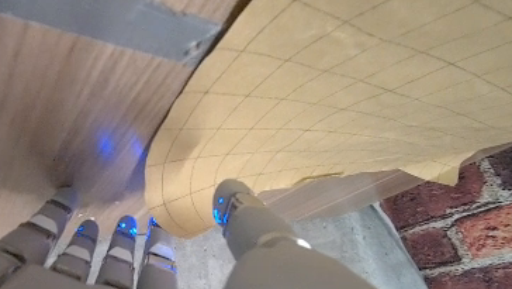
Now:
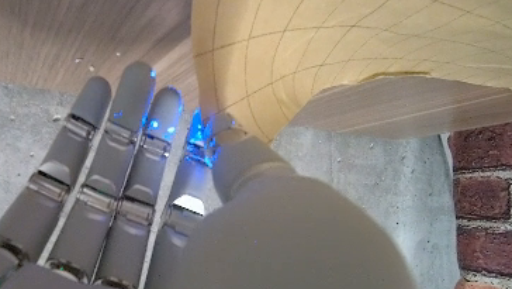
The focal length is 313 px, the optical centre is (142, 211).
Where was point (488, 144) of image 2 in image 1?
[413, 203]
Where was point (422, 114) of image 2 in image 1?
[358, 193]
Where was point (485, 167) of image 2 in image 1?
[420, 221]
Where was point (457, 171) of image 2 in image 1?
[401, 229]
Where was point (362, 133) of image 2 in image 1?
[314, 216]
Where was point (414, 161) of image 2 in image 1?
[361, 229]
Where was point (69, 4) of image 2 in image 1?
[83, 176]
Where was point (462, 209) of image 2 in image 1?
[420, 261]
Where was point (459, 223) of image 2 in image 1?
[423, 273]
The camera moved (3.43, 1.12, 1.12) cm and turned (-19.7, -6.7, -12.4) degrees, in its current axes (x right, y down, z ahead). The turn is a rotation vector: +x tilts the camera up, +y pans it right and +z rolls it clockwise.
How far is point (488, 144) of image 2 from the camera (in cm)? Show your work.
Same point in image 1: (413, 203)
Lens distortion: small, but non-square pixels can throw off triangulation
Estimated depth ≈ 43.3 cm
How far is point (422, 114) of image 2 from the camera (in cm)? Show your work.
Same point in image 1: (358, 193)
Lens distortion: small, but non-square pixels can throw off triangulation
Estimated depth ≈ 36.6 cm
